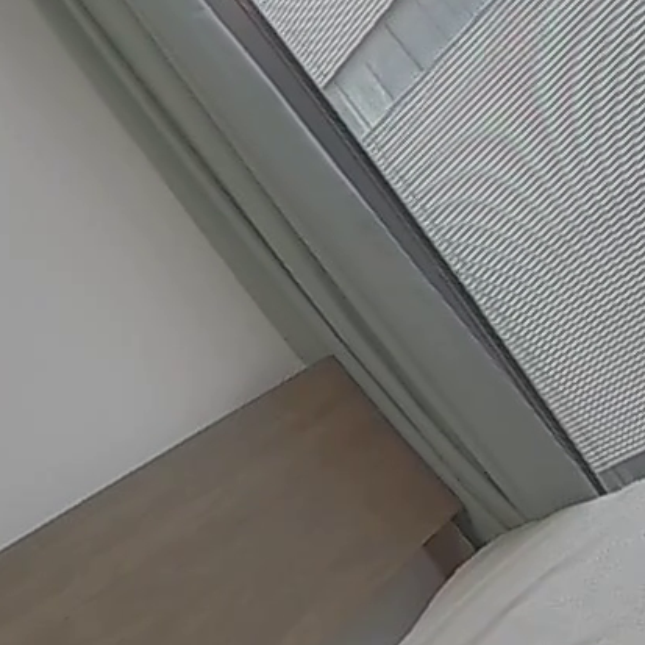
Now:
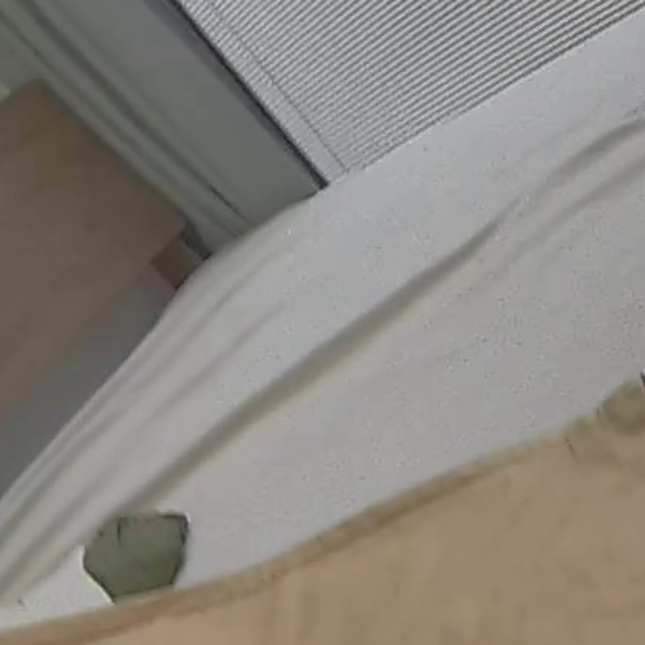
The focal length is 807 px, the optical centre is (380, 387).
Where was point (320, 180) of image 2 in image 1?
[595, 480]
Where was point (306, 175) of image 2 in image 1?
[579, 472]
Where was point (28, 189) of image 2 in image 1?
[316, 465]
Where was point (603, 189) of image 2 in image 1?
out of view
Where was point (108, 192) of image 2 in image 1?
[389, 473]
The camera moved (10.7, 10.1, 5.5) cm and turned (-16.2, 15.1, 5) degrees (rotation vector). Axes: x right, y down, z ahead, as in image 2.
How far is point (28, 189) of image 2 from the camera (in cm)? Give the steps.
In image 1: (316, 465)
Lens distortion: too large to triangulate
Depth: about 126.8 cm
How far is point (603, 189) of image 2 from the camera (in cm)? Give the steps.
In image 1: out of view, so can't triangulate
Depth: about 53.3 cm
